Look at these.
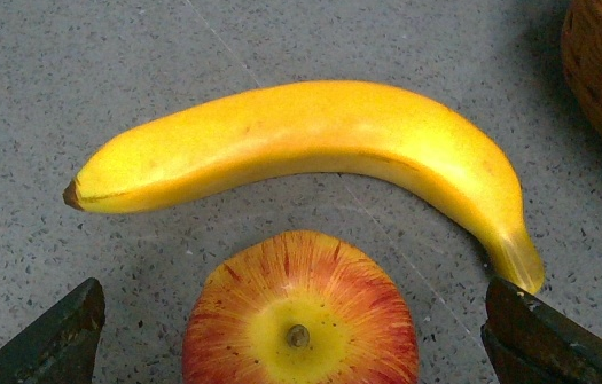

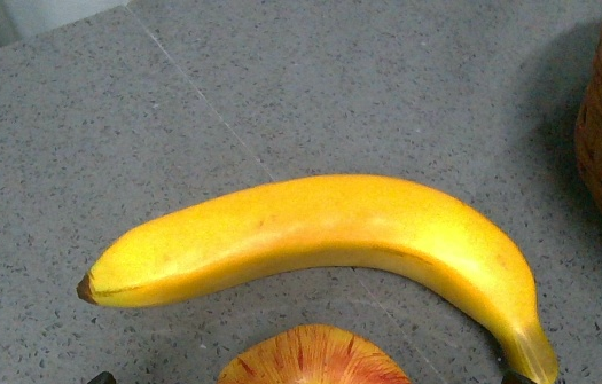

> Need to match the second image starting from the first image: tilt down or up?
up
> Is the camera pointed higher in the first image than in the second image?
no
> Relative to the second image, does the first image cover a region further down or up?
down
